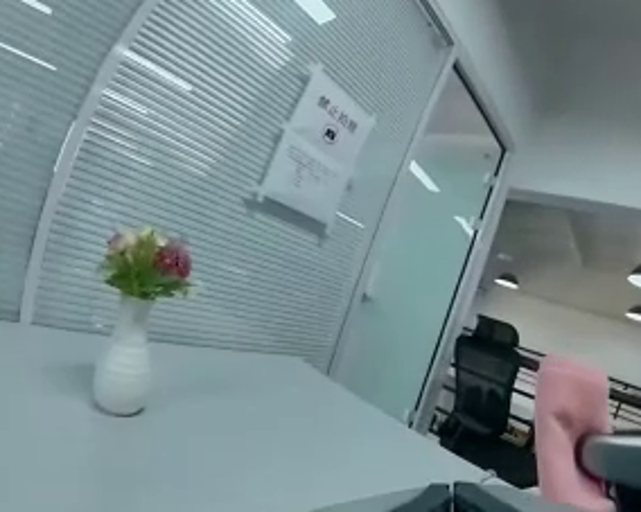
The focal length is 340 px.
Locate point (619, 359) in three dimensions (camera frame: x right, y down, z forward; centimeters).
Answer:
(374.1, 127.3, 305.7)

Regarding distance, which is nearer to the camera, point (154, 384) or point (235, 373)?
point (154, 384)

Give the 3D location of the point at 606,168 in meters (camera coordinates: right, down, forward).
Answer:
(1.869, -0.713, 1.784)

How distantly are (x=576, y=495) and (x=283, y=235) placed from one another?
1240 millimetres

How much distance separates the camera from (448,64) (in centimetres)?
168.5

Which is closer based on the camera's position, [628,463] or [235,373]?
[628,463]

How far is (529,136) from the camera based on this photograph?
2.339m

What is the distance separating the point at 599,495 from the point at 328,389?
96.8 cm

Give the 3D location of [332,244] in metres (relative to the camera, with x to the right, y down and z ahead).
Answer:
(0.049, -0.047, 1.457)

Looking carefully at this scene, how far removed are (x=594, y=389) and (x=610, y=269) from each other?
4.759m

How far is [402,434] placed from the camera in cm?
78.6

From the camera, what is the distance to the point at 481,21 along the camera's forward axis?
1.806 metres

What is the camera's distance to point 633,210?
157.6cm

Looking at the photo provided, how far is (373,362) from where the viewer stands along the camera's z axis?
1.762 meters

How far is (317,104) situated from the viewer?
1294mm

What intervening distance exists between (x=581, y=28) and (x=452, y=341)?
112.40 inches

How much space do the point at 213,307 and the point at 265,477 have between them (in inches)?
28.81

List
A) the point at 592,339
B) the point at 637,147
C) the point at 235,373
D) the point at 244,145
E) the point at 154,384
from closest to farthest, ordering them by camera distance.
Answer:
the point at 154,384
the point at 235,373
the point at 244,145
the point at 637,147
the point at 592,339

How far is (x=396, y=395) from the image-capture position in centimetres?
194.7

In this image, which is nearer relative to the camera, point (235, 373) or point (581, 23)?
point (235, 373)

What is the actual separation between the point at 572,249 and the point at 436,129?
3441 millimetres

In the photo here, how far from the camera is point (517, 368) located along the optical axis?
66.82 inches

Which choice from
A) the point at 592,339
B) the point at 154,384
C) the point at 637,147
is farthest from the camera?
the point at 592,339
